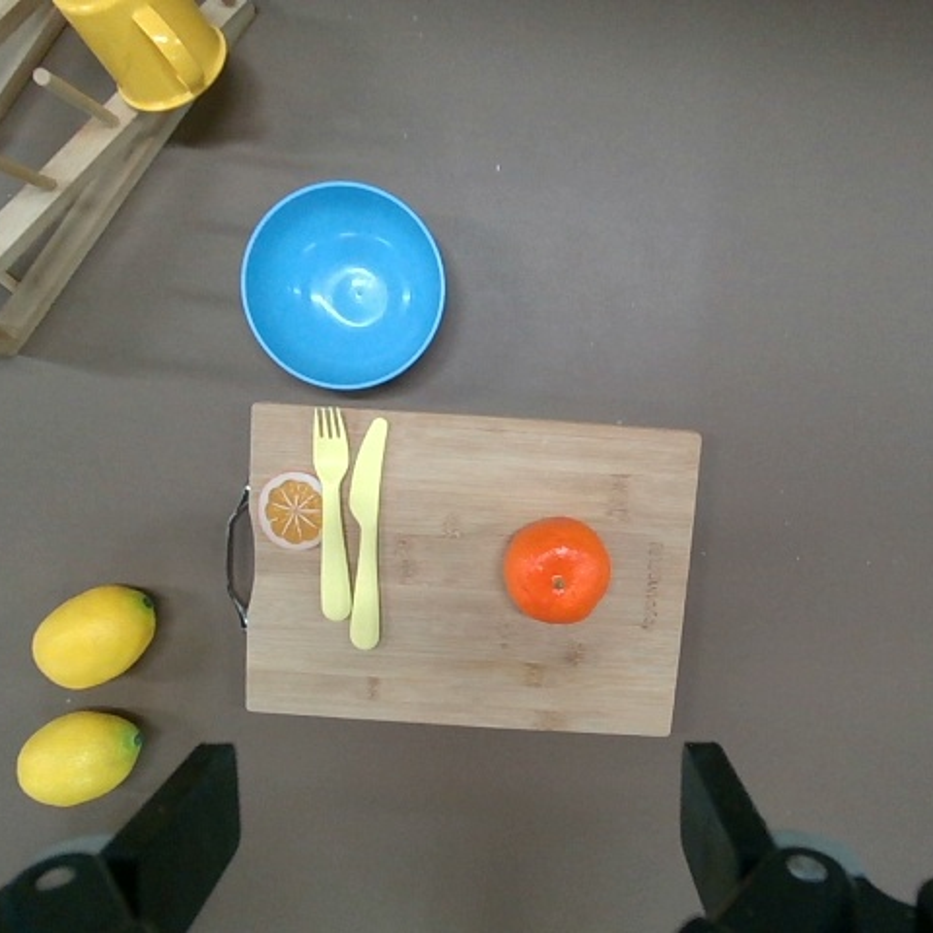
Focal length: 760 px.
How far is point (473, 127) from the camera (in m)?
0.532
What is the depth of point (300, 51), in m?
0.523
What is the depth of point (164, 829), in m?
0.118
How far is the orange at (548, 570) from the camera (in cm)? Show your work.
Real span ≈ 7.3 cm
Edge pixels: (504, 570), (611, 570)
Span in the image = 611 - 504 = 107 px
Depth = focal length · real span / span in the image = 760 · 7.3 / 107 = 51.9 cm
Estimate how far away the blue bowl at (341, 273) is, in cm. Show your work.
Real span ≈ 13.4 cm
Edge pixels: (269, 212), (416, 359)
Span in the image = √((416 - 269)² + (359 - 212)²) = 208 px
Depth = focal length · real span / span in the image = 760 · 13.4 / 208 = 49.0 cm
